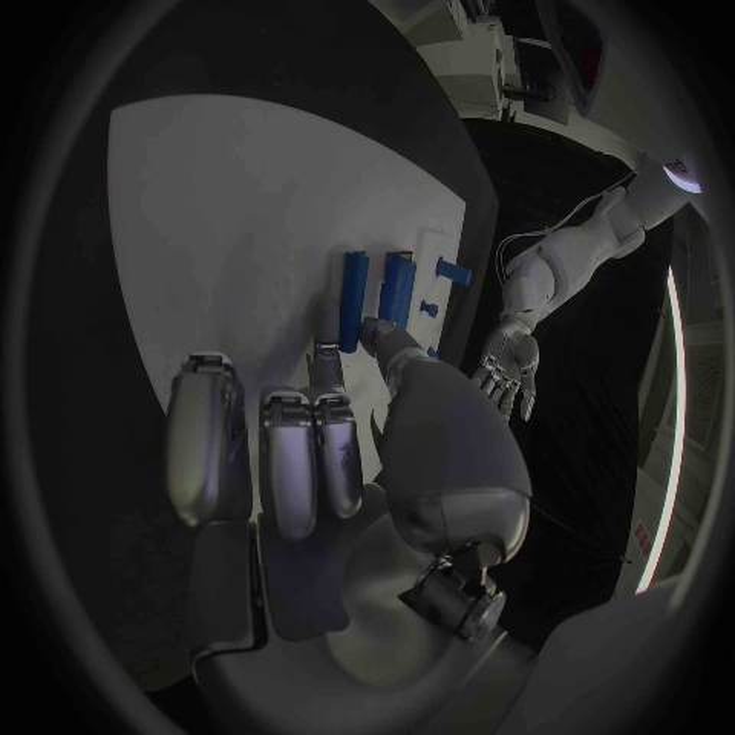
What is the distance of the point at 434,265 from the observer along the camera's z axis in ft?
0.795

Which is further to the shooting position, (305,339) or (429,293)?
(429,293)

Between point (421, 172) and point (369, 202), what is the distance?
0.288 feet

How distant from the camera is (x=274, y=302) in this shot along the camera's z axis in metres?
0.110

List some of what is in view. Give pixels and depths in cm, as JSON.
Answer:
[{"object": "wider blue block", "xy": [395, 287], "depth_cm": 15.0}, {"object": "narrow blue bar", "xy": [354, 299], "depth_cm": 13.5}]

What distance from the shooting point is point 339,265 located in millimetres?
136

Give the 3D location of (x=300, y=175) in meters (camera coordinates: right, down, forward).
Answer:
(-0.034, -0.085, 0.092)

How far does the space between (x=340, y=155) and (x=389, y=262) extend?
0.232 ft

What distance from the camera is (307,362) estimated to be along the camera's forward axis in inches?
5.60

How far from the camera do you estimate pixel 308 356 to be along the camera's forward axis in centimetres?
14.2

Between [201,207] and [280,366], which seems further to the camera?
[280,366]

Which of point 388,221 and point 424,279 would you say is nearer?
point 388,221

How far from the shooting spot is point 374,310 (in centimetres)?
18.5

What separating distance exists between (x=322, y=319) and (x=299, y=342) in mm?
23

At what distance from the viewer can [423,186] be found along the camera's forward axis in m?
0.177

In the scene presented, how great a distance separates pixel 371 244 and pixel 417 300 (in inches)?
4.02

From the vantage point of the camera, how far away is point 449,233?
0.259 metres

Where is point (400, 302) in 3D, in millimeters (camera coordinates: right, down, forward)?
(29, -40, 156)
